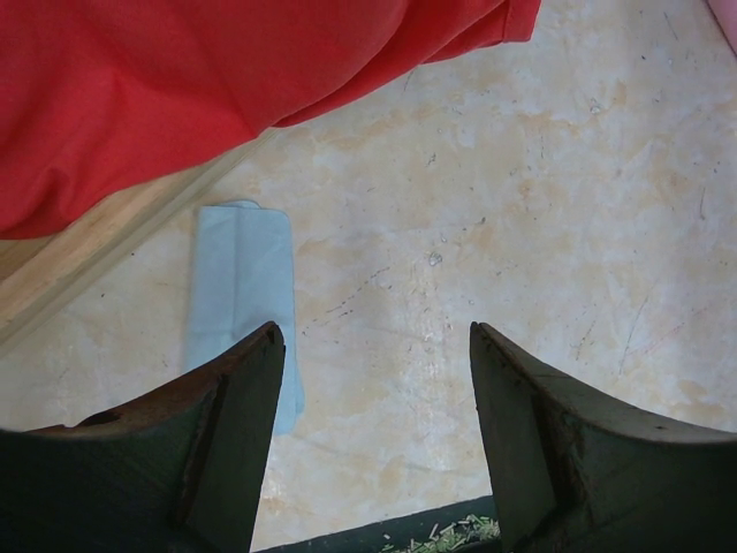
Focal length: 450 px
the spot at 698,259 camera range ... 14.0 in
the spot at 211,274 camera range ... 10.0 in
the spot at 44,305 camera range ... 8.3 in
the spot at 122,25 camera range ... 6.5 in
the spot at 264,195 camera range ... 10.6 in
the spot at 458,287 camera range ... 11.9 in
